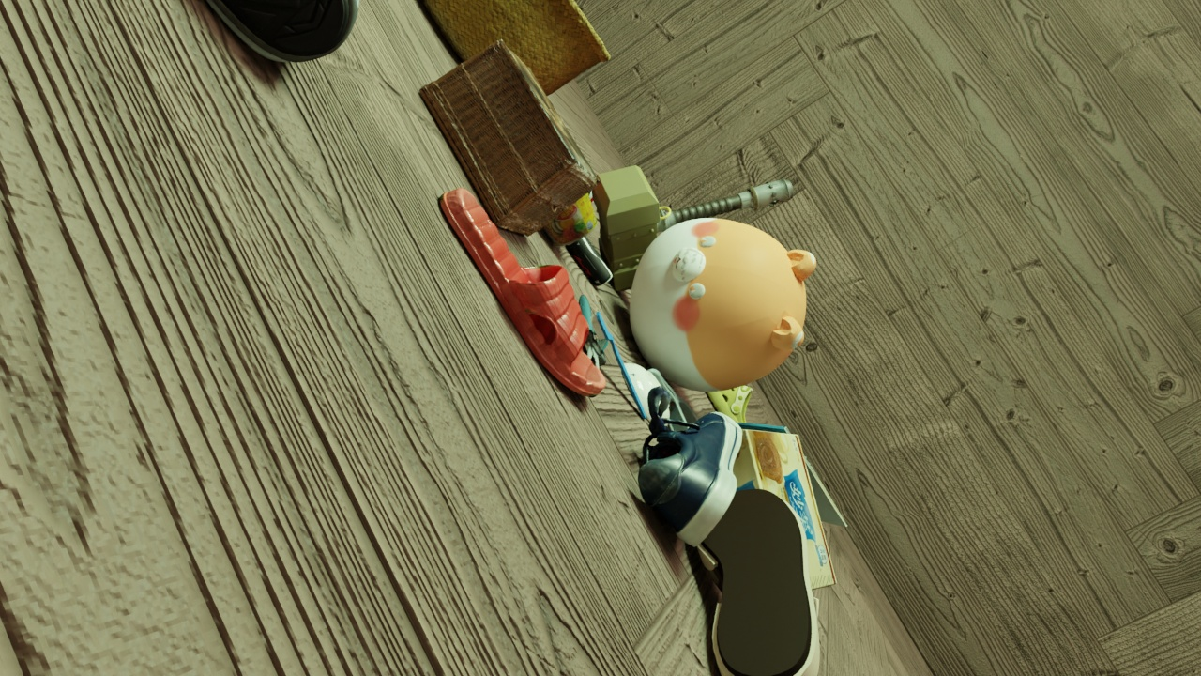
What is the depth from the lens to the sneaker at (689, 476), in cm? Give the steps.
Edge pixels: (710, 413), (692, 546)
Real size parallel to the image plane ≈ 15.0 cm
Size in pixels = √((710 − 692)² + (546 − 413)²) = 134 px
Focal length ≈ 860 px
Depth = focal length × real size ÷ size in pixels = 860 × 15.0 ÷ 134 = 96.3 cm
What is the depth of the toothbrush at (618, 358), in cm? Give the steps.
Edge pixels: (596, 311), (646, 419)
Real size parallel to the image plane ≈ 14.2 cm
Size in pixels = √((646 − 596)² + (419 − 311)²) = 119 px
Depth = focal length × real size ÷ size in pixels = 860 × 14.2 ÷ 119 = 102.6 cm
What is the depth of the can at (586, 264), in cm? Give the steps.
Edge pixels: (575, 241), (605, 283)
Real size parallel to the image plane ≈ 7.7 cm
Size in pixels = √((605 − 575)² + (283 − 241)²) = 52 px
Depth = focal length × real size ÷ size in pixels = 860 × 7.7 ÷ 52 = 127.3 cm
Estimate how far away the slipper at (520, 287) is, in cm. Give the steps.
Edge pixels: (465, 188), (596, 395)
Real size parallel to the image plane ≈ 23.8 cm
Size in pixels = √((596 − 465)² + (395 − 188)²) = 245 px
Depth = focal length × real size ÷ size in pixels = 860 × 23.8 ÷ 245 = 83.5 cm
